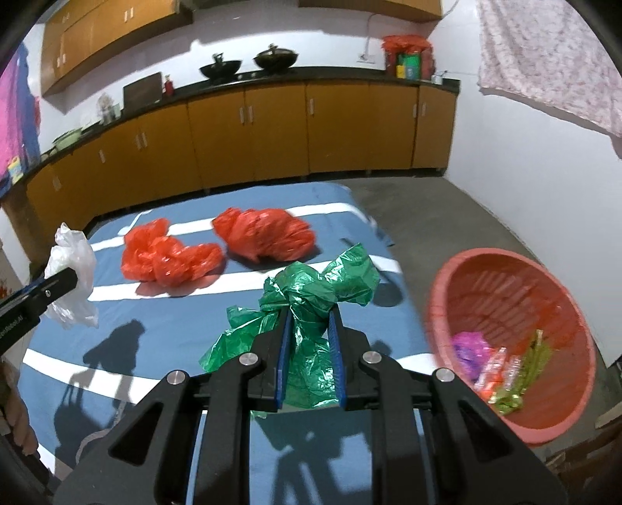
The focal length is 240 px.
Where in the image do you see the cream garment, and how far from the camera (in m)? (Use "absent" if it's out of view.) absent
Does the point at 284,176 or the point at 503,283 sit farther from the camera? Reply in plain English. The point at 284,176 is the farther one.
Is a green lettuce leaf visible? no
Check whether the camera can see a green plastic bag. yes
